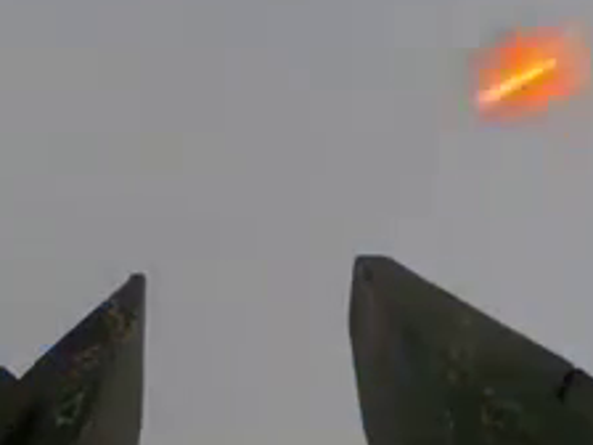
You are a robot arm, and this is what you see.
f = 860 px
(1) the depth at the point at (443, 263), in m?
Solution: 0.268
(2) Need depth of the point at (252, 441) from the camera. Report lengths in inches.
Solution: 9.5
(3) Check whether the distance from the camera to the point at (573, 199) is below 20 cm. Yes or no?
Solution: no
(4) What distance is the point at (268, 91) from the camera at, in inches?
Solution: 9.6
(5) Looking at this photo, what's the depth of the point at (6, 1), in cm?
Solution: 21.4
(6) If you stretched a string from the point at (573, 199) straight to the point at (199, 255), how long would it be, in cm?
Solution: 12.5
